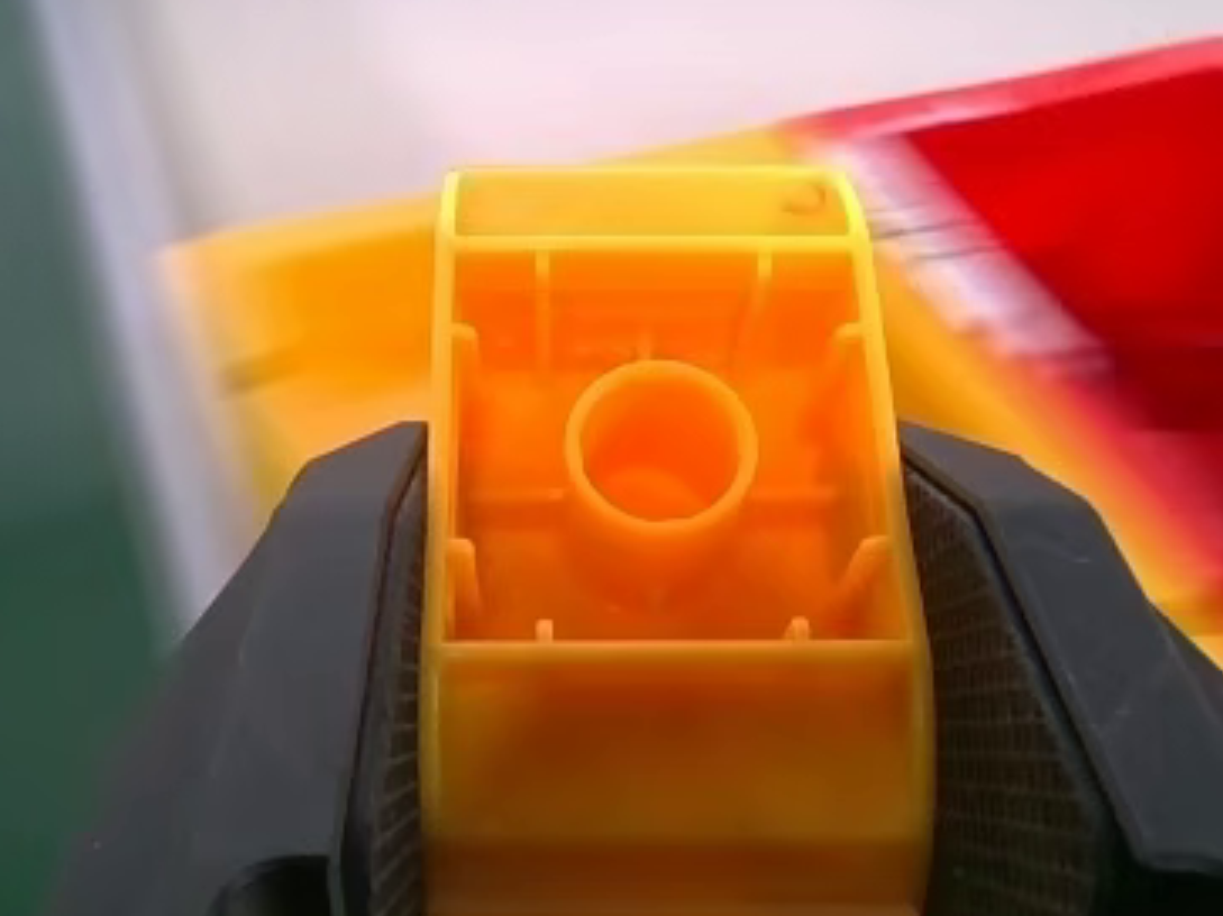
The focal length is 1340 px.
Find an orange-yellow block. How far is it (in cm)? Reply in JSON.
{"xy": [675, 749], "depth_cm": 7.4}
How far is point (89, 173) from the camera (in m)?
0.239
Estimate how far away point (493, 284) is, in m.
0.094
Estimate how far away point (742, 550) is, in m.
0.088
